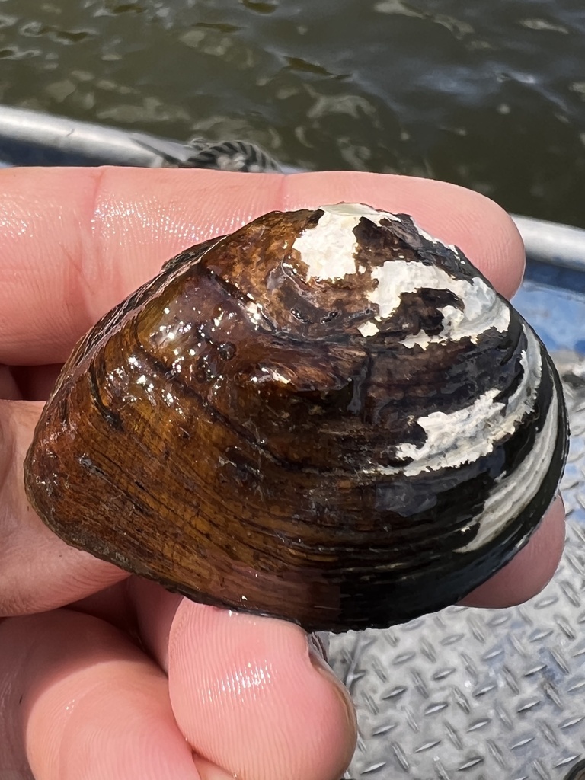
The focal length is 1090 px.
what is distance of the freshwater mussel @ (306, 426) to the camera approx. 130 mm
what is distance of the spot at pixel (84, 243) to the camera approx. 177 mm
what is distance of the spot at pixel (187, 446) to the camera approx. 135 mm
